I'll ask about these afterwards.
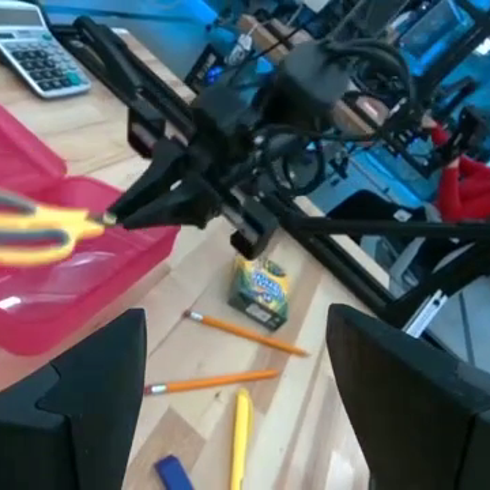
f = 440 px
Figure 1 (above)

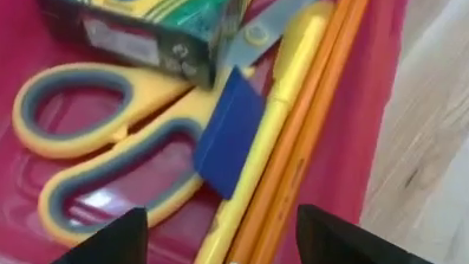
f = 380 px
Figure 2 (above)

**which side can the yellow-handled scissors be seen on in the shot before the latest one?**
left

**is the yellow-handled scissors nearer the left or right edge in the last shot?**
left

